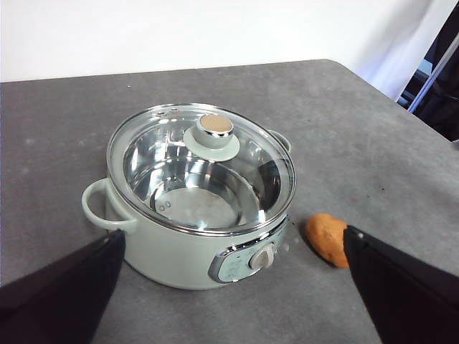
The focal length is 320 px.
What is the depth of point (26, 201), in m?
0.481
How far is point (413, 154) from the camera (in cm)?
79.4
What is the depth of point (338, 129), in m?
0.807
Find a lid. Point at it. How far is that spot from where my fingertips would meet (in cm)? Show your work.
Where the fingertips would meet: at (234, 238), depth ~ 13.3 cm
Lid: at (201, 168), depth ~ 52.8 cm
Forward = object depth - fingertip depth = 52.8 - 13.3 = 39.5 cm
Right of the fingertips ~ -5.3 cm
Down from the fingertips ~ -3.5 cm
Distance = sqrt(forward**2 + right**2 + down**2) = sqrt(39.5**2 + (-5.3)**2 + (-3.5)**2) = 40.0 cm
